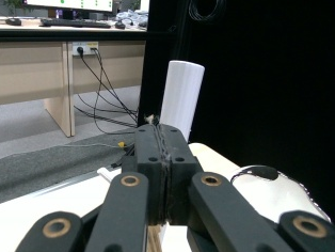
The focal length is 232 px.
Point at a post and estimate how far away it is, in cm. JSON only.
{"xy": [183, 95], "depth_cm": 12.5}
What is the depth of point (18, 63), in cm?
125.7
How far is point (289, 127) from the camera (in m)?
0.829
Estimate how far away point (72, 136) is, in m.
1.732
